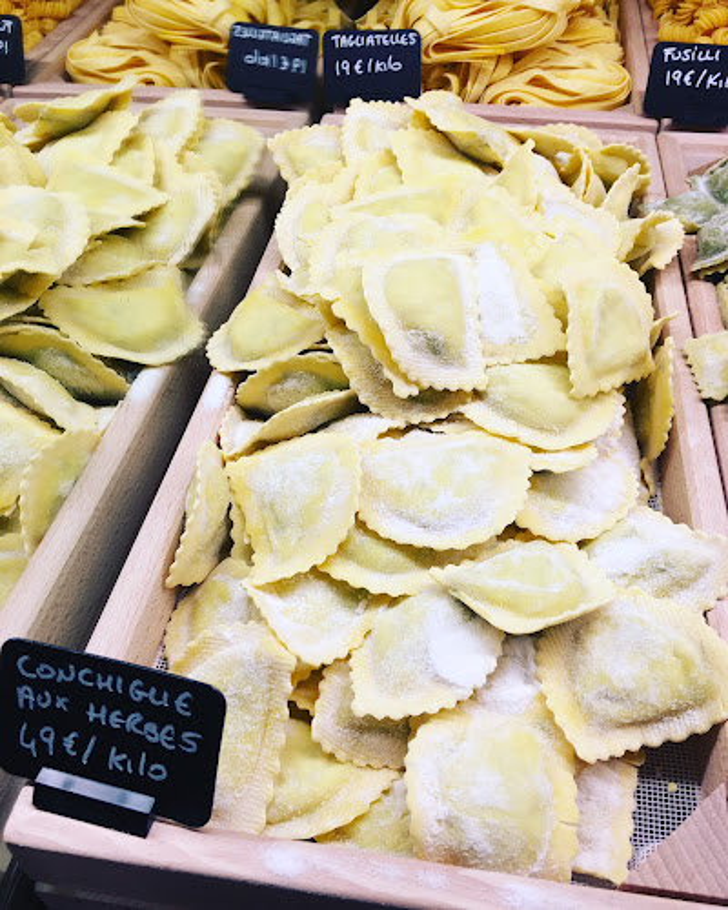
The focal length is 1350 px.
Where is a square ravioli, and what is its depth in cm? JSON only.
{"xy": [492, 796], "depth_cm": 39.0}
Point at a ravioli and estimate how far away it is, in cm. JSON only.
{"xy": [248, 721], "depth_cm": 41.5}
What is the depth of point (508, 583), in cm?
42.6
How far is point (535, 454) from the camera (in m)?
0.472
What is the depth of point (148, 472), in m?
0.524
